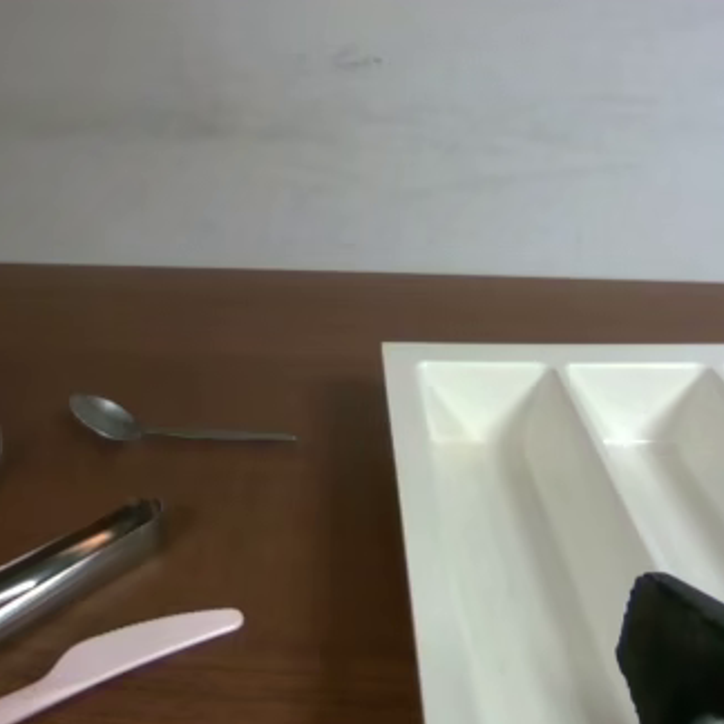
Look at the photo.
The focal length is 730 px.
Input: Would the pale utensil at <141, 642> remain out ahead of the end effector after it moves 20 centimeters forward? Return a boolean.
Output: False
Input: Would the spoon at <97, 412> remain out ahead of the end effector after it moves 61 centimeters forward? Return a boolean.
Output: False
Input: What planar nudge makes the fingers point straight at the pale utensil at <141, 642>? Give it in cm. Roughly is fine.
Output: left 6, down 16
Input: side-to-side offset of the spoon at <97, 412> from fingertips
Give it in cm. Roughly is fine.
Output: left 11
